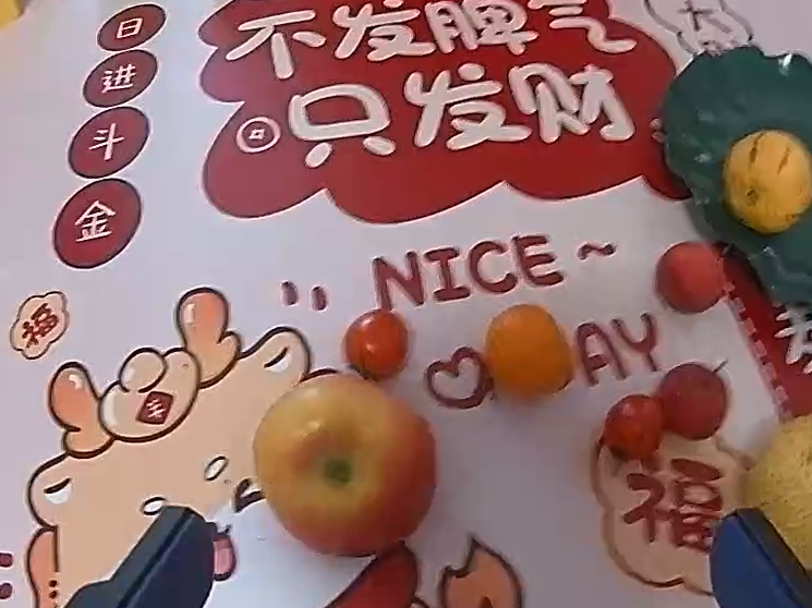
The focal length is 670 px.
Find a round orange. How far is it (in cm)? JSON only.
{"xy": [526, 351], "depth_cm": 26.8}
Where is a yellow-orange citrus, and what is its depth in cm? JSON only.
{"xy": [770, 163], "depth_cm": 30.9}
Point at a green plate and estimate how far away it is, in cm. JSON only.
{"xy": [688, 109], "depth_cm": 37.1}
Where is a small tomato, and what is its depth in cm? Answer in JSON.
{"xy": [374, 340], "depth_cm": 27.7}
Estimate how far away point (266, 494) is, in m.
0.22
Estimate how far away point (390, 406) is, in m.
0.23
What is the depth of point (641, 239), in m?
0.34
